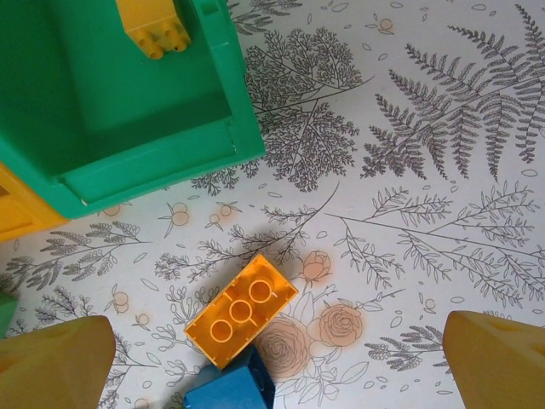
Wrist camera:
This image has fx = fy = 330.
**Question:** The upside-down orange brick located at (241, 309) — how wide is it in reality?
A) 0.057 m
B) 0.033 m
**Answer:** B

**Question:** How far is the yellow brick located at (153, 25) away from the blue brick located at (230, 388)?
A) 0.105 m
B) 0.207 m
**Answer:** B

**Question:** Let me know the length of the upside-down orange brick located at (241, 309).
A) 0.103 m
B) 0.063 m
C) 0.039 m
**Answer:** B

